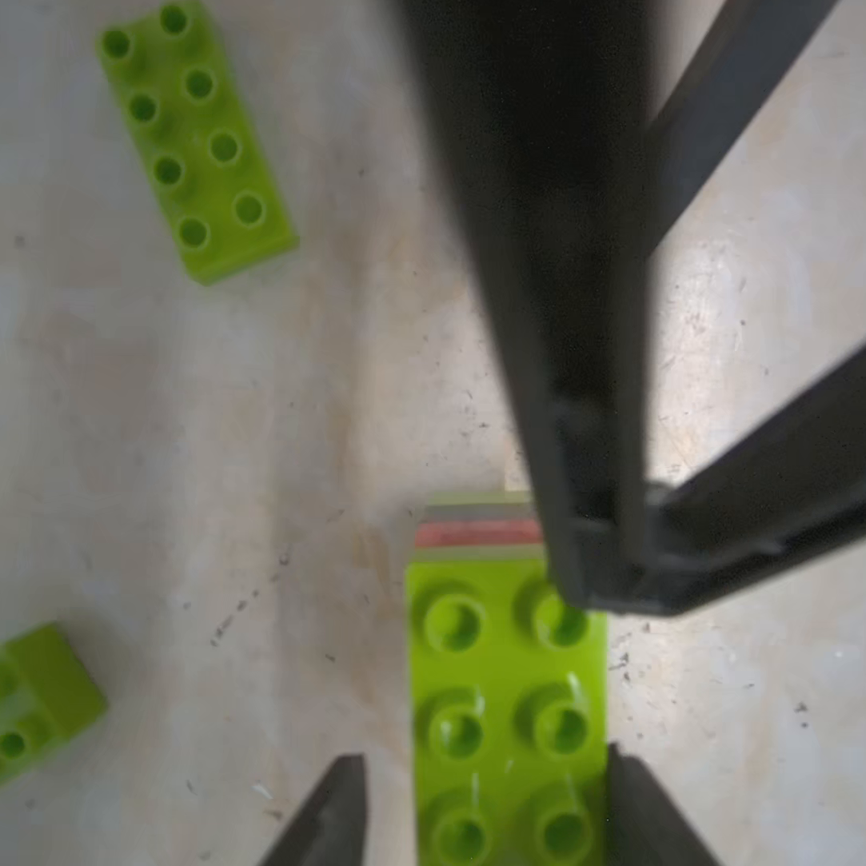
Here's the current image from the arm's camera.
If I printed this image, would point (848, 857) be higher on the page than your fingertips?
No.
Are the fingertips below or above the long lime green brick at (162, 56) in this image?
The fingertips appear below the long lime green brick at (162, 56) in the image.
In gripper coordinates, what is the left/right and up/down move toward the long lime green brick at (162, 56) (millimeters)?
The gripper should go 79 mm left and 113 mm up.
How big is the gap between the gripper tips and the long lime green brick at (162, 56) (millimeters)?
173 mm in a straight line.
